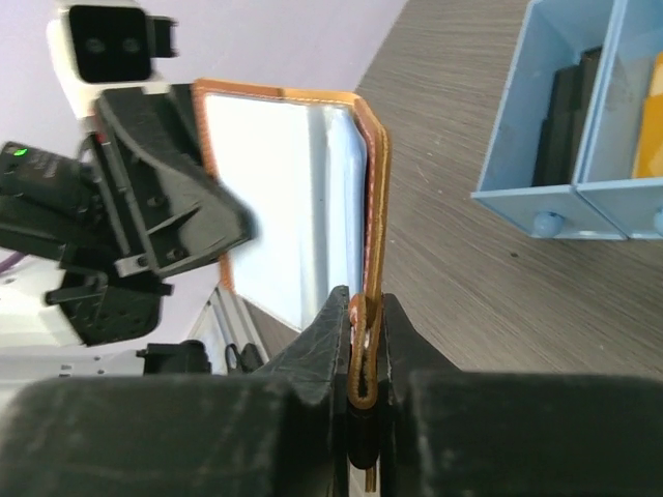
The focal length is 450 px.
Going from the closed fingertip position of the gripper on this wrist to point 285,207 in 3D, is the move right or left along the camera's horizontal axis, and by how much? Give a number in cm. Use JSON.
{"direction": "left", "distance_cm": 2.9}

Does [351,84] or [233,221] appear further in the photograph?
[351,84]

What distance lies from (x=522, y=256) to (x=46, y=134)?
0.610 metres

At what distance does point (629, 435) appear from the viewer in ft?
0.098

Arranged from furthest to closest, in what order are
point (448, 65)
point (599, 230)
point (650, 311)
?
point (448, 65) > point (599, 230) > point (650, 311)

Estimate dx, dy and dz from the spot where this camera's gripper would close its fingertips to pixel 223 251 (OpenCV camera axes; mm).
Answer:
(-60, -16, 60)

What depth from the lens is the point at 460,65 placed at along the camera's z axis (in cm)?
48.7

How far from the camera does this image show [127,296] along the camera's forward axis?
1.128 ft

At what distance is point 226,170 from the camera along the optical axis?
0.196m

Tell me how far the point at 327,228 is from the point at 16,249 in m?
0.247

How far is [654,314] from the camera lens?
249mm

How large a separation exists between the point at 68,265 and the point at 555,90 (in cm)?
37.7

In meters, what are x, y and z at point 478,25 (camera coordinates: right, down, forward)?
(0.165, -0.252, 0.488)

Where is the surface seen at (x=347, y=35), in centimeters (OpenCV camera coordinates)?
(2.6, -33.1, 69.5)

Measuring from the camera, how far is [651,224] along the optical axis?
24.6 centimetres

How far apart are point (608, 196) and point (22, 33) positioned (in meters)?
0.657

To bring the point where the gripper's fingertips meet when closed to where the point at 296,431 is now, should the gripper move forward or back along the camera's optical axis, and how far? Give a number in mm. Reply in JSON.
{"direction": "back", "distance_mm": 109}

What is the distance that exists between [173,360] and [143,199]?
29.4cm

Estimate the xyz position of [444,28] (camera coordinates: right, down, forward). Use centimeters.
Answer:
(14.0, -27.1, 53.9)

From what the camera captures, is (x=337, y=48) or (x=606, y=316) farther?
(x=337, y=48)

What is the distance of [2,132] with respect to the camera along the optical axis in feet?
1.969

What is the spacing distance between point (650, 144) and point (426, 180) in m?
0.226

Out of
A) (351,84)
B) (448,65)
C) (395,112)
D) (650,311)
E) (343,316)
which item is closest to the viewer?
(343,316)

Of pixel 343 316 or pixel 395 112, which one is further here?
pixel 395 112

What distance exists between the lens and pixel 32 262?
1.192 feet

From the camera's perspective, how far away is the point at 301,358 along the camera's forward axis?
8.8 centimetres

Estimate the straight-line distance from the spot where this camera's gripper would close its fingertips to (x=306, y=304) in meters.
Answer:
0.037
